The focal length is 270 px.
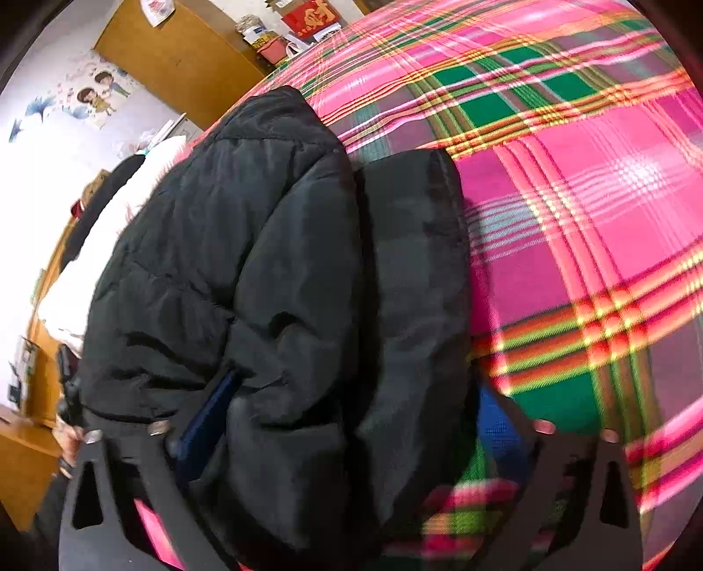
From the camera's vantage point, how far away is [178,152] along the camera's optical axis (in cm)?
81.5

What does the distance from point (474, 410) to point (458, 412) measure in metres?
0.018

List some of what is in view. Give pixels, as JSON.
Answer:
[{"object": "wooden wardrobe", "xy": [175, 57]}]

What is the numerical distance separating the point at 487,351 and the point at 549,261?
48mm

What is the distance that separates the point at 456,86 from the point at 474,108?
0.043m

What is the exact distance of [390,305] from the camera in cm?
8.3

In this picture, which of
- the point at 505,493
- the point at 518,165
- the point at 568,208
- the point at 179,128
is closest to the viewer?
the point at 505,493

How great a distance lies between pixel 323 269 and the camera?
80 millimetres

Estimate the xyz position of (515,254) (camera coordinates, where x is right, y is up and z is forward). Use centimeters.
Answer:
(7.3, 1.7, 10.2)

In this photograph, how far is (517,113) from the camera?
0.397 feet

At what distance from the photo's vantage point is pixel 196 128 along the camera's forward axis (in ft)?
4.271

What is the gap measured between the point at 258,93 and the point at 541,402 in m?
0.969

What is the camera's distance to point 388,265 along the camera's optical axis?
8.7 cm

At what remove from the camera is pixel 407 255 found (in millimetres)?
86

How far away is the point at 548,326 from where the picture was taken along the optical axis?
0.276 ft

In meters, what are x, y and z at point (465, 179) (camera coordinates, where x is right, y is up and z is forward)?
(0.064, 0.063, 0.130)

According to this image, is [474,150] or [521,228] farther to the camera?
[474,150]

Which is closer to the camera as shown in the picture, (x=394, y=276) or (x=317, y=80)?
(x=394, y=276)
